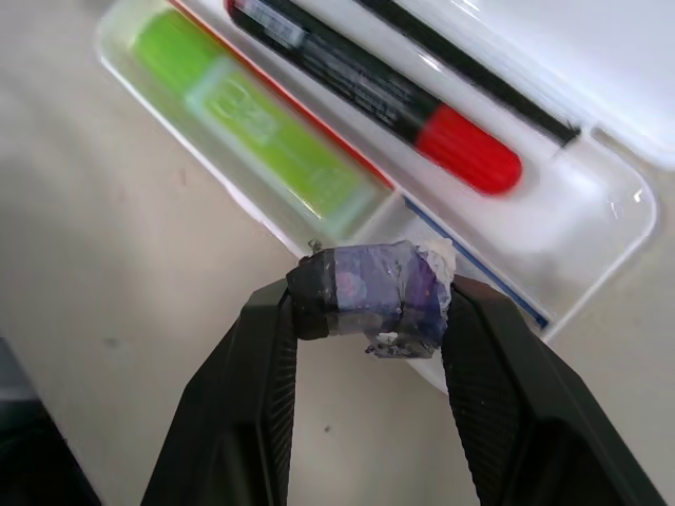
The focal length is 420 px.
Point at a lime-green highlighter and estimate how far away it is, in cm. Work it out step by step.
Location: (308, 171)
Endpoints: (232, 148), (276, 97)
Size in the image = sqrt((276 - 232)**2 + (148 - 97)**2) = 67 px
True size ~ 2.3 cm
Depth = focal length * true size / size in the image = 420 * 2.3 / 67 = 14.4 cm
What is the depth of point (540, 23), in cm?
11.6
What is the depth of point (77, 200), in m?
0.172
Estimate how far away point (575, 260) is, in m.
0.125
